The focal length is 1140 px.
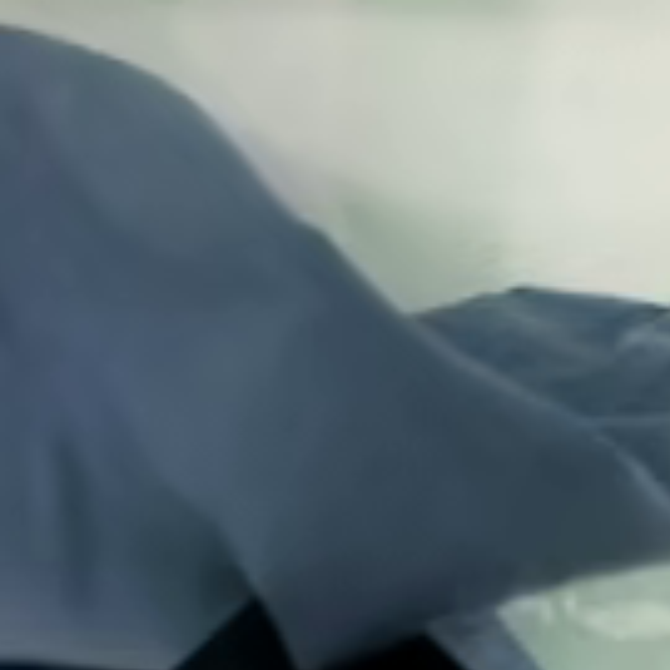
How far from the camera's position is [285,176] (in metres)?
0.273

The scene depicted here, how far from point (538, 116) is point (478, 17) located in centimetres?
2.5

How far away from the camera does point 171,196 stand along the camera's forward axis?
0.261 metres

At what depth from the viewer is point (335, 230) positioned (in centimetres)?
27.5

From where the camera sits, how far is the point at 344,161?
0.268 meters

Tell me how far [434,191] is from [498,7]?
0.042 meters

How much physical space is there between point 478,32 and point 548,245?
5.0cm

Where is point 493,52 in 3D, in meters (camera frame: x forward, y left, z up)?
(0.252, -0.034, 0.062)

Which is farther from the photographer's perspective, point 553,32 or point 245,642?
point 553,32

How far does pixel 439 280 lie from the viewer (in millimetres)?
271

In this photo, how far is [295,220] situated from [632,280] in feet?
0.255

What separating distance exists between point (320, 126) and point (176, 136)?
3.4cm

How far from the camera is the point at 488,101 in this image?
25.6 cm

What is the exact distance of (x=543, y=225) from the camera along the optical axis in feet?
0.856

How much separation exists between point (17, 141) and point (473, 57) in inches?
4.25

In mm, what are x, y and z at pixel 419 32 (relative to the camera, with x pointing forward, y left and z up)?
(255, -19, 67)

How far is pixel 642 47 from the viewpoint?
244mm

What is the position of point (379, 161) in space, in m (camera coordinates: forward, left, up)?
(0.266, -0.010, 0.040)

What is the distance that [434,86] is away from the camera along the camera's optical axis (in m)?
0.257

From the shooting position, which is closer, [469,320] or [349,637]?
[349,637]
